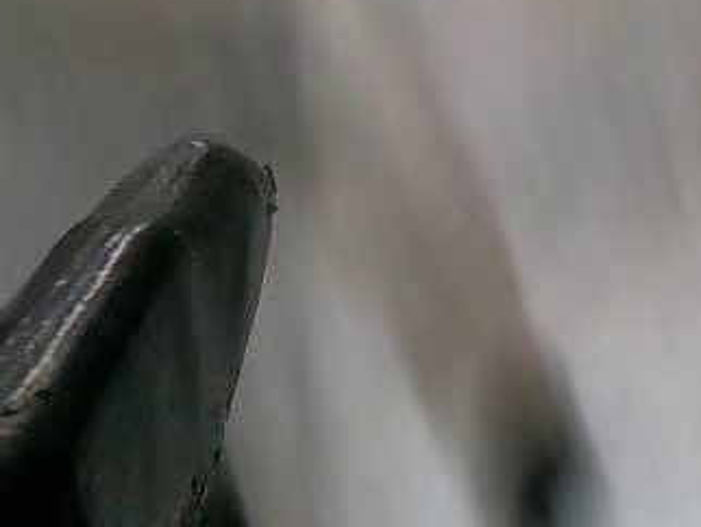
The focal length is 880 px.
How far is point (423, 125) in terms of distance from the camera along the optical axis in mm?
640

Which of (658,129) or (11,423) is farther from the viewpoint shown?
(658,129)

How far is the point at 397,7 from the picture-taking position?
64.1cm

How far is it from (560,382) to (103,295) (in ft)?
1.962

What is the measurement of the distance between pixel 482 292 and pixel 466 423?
97 mm

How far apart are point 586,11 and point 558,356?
0.248 meters

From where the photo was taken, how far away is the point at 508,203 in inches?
24.78

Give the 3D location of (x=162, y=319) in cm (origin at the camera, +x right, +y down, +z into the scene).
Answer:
(-1.4, 0.4, 7.3)

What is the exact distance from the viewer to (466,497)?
26.35 inches

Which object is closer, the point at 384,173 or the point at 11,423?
the point at 11,423

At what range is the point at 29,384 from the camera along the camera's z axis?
66mm

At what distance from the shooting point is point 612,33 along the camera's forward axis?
0.596 metres

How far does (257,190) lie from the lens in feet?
0.335

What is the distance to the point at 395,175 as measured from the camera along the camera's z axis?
2.134 ft

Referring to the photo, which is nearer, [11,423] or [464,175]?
[11,423]

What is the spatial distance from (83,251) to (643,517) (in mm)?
633

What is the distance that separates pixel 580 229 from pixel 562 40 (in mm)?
136

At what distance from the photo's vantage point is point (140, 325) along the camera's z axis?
70 mm

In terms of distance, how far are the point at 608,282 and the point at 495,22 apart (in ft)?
0.668

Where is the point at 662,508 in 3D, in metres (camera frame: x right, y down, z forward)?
(0.224, 0.176, 0.632)

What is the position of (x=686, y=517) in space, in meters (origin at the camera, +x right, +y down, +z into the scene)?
(0.240, 0.182, 0.629)
